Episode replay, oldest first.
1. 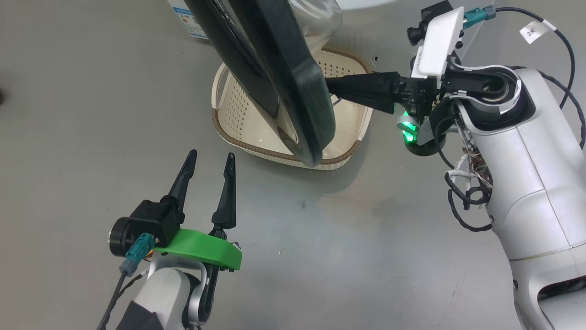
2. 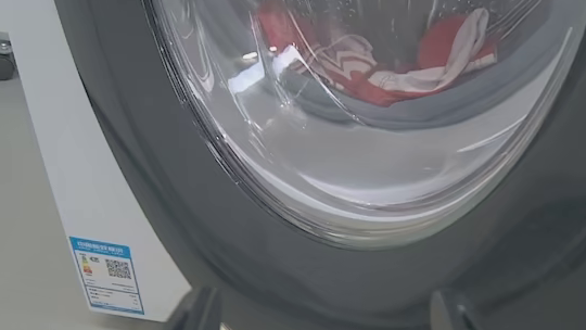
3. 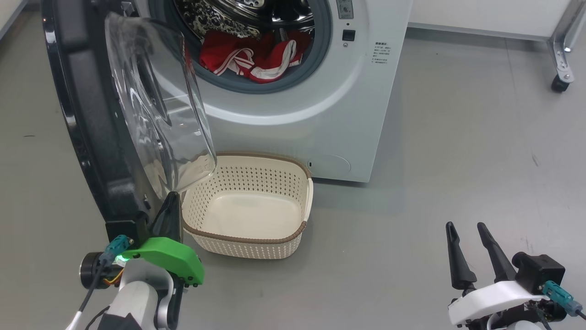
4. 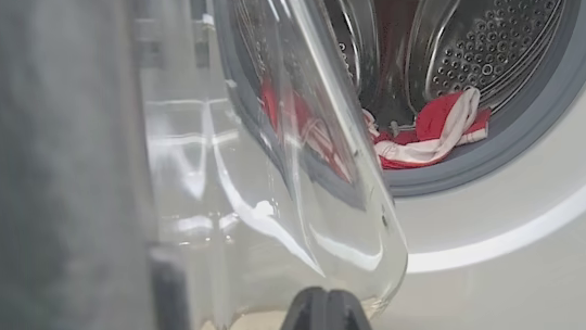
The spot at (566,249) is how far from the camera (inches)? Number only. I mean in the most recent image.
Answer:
18.0
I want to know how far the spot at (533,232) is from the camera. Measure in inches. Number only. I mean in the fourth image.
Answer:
18.2
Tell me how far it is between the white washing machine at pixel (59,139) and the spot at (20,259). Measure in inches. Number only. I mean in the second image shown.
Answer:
12.2
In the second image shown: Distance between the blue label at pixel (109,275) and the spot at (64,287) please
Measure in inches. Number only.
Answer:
5.5
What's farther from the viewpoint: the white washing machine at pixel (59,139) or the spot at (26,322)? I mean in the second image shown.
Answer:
spot at (26,322)
